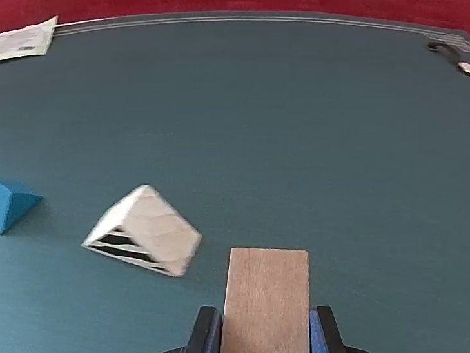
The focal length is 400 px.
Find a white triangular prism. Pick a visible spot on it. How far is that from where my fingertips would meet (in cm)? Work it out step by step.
Where the fingertips would meet: at (268, 317), depth ≈ 13.1 cm
White triangular prism: at (144, 231), depth ≈ 18.5 cm
Forward = object depth - fingertip depth = 18.5 - 13.1 = 5.4 cm
Right of the fingertips ≈ -6.0 cm
Down from the fingertips ≈ -2.6 cm
Total distance = sqrt(forward^2 + right^2 + down^2) = sqrt(5.4^2 + (-6.0)^2 + (-2.6)^2) = 8.5 cm
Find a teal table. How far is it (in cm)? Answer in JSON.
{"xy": [331, 147], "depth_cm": 28.2}
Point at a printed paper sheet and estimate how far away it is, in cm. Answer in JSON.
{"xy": [6, 50], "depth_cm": 36.9}
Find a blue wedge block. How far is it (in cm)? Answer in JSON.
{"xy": [6, 205], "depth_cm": 19.5}
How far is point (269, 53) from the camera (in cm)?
39.3
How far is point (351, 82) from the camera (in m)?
0.362
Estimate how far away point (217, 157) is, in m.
0.263
